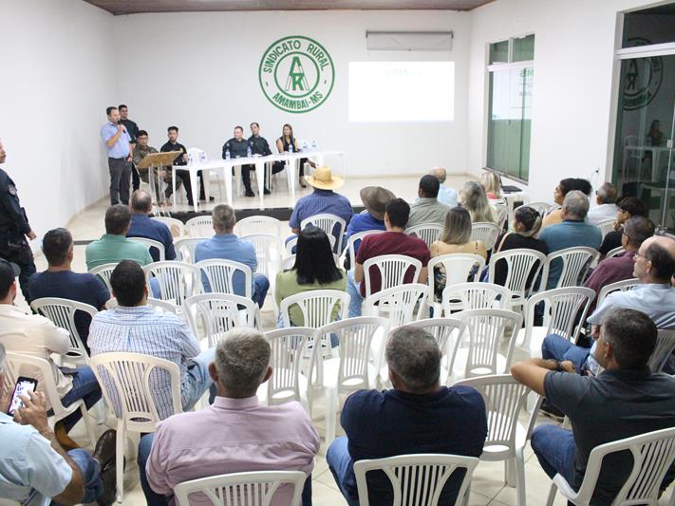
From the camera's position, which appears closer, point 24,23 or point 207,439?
point 207,439

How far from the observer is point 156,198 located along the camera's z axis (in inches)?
381

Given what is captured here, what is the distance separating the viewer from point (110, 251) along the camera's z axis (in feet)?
13.3

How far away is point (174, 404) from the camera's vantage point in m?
2.62

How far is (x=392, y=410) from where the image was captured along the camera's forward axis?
188cm

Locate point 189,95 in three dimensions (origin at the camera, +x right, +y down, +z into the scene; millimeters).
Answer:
(-2874, -3059, 12006)

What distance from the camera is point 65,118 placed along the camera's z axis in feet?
28.7

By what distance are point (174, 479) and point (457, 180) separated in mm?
11132

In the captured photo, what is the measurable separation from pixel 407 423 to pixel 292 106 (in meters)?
11.0

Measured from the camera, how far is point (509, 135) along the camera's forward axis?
1077 cm

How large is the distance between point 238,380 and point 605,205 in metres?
4.22

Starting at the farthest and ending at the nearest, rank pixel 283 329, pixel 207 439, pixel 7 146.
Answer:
pixel 7 146, pixel 283 329, pixel 207 439

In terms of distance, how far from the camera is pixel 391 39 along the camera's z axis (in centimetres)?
1204

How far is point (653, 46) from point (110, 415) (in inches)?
242

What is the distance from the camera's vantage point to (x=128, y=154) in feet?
30.5

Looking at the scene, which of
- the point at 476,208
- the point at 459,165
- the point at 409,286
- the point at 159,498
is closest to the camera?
the point at 159,498

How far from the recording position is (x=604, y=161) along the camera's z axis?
7156mm

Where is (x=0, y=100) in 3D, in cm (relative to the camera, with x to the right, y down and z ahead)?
(-360, -163, 664)

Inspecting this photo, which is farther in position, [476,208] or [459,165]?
[459,165]

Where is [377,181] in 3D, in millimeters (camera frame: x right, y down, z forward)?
(795, -1417, 12246)

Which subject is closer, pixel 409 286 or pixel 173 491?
pixel 173 491

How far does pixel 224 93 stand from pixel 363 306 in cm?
915

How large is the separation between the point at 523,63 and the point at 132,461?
8.84 m
